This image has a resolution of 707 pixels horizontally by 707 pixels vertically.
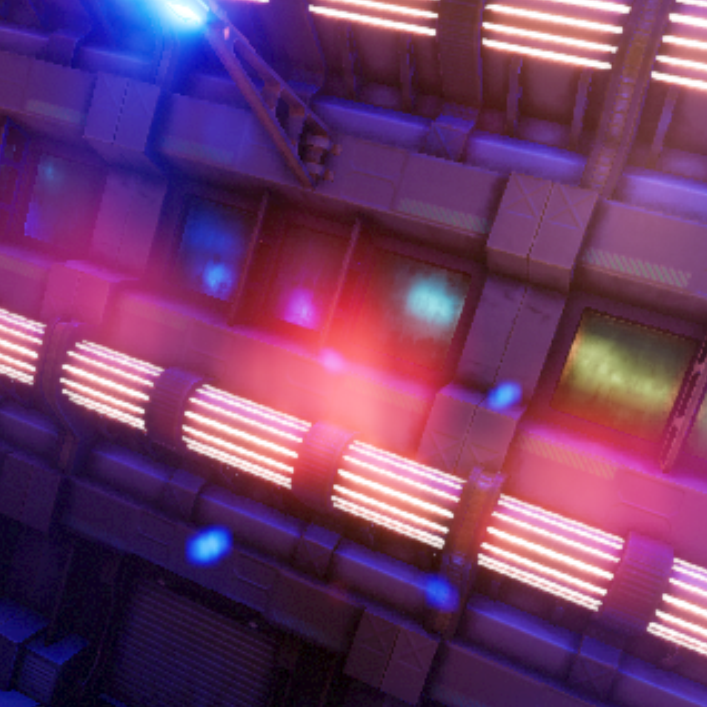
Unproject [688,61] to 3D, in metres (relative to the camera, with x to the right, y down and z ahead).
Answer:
(2.88, -2.44, 6.45)

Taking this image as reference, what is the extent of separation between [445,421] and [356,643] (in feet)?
8.48

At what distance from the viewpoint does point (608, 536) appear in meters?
6.37

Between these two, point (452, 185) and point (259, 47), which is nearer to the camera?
point (452, 185)

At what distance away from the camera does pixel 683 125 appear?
7015 millimetres

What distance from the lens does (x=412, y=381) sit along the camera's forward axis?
7862mm

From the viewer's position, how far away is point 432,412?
7.25 meters

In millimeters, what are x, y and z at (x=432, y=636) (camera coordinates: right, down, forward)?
(836, 3003, 7112)

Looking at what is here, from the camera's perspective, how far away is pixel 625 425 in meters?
7.41

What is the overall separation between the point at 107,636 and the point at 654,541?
22.6 ft

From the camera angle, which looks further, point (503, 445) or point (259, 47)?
point (259, 47)

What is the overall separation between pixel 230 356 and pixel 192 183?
7.78ft

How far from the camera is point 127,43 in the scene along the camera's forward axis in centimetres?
955

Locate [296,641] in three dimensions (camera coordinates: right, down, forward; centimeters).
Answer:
(-66, 337, 791)

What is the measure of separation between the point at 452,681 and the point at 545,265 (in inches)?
172

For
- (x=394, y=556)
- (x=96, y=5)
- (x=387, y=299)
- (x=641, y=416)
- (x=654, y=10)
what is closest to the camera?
(x=654, y=10)

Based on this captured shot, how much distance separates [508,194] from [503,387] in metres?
1.94

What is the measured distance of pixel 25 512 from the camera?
29.1 ft

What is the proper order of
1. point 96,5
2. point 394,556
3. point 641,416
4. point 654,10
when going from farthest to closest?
point 96,5, point 394,556, point 641,416, point 654,10

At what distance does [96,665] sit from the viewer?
895 centimetres

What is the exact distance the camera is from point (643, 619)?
19.6 ft

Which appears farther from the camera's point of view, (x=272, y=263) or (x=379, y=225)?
(x=272, y=263)

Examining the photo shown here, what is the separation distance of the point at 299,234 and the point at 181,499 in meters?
3.48
